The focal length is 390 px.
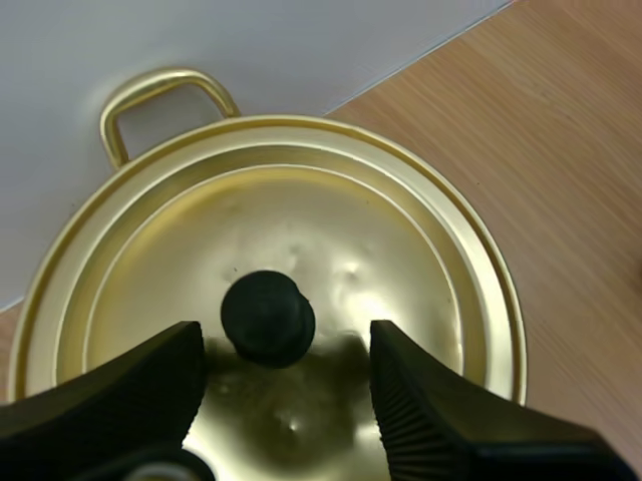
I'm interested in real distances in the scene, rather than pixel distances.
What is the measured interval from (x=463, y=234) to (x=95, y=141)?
15.1cm

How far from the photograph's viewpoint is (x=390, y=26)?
22.4 centimetres

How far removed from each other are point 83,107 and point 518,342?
0.584 ft

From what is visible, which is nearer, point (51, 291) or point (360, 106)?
point (51, 291)

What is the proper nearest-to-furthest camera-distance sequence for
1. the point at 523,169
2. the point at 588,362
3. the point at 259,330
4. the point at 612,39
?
1. the point at 259,330
2. the point at 588,362
3. the point at 523,169
4. the point at 612,39

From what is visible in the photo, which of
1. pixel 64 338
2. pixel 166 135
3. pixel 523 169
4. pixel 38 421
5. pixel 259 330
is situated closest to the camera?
pixel 38 421

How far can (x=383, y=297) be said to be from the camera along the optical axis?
0.140 metres

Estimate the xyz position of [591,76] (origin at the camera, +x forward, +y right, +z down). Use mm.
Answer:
(272, 185, -115)

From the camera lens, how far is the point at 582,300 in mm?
216

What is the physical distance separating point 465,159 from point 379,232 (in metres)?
0.125

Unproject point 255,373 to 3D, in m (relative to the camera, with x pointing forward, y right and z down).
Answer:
(0.129, -0.024, 0.044)

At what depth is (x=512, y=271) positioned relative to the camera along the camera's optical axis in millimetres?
221

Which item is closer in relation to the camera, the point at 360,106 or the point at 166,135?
the point at 166,135

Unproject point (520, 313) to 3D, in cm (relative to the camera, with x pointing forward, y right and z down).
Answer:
(13.8, 6.8, 2.6)

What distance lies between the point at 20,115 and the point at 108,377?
0.104 meters

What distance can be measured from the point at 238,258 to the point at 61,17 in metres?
0.091

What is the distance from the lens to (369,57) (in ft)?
0.775

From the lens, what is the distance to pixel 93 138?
155 millimetres

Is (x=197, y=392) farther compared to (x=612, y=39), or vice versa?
(x=612, y=39)

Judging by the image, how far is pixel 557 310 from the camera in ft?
0.701

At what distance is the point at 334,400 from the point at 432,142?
0.180m

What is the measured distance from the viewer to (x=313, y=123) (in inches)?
6.25

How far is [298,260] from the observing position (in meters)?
0.144
